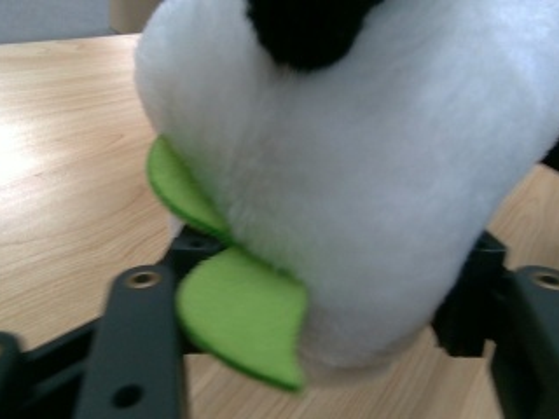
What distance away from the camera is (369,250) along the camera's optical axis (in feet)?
0.222

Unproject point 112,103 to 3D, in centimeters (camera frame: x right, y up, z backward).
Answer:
(-14.8, 9.3, -33.5)

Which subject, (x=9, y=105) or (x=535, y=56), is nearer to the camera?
(x=535, y=56)

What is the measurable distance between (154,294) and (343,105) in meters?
0.047

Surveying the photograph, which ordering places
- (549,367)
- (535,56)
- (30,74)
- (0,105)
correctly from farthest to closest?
1. (30,74)
2. (0,105)
3. (535,56)
4. (549,367)

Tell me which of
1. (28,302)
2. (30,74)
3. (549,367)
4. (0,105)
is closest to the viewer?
(549,367)

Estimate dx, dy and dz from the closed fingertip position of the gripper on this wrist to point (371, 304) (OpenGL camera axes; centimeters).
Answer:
(0.7, -1.6, 3.9)

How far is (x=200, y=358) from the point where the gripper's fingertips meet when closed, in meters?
0.111

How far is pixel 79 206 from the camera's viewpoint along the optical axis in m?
0.237

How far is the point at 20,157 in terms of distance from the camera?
0.255 meters

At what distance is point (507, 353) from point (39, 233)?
0.230 m

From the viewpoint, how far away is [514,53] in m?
0.071

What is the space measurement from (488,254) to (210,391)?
144mm

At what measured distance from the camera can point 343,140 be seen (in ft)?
0.211

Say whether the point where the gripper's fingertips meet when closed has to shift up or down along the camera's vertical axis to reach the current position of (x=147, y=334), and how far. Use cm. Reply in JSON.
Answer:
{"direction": "down", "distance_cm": 1.8}

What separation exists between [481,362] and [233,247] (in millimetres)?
211

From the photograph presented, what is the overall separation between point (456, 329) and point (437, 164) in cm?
3.9

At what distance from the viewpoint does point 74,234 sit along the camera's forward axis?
0.220 m

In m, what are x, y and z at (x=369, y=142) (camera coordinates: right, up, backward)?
(0.015, 0.011, -0.064)

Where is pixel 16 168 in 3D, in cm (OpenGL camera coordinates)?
(-17.2, 2.7, -24.8)

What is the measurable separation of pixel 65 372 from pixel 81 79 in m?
0.356

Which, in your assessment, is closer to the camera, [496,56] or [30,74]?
[496,56]

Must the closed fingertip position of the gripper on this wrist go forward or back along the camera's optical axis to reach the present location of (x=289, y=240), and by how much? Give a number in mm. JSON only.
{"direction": "back", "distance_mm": 39}

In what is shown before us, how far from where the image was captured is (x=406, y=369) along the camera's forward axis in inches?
8.16

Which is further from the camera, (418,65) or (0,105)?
(0,105)

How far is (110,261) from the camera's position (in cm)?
21.3

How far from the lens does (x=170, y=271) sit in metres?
0.077
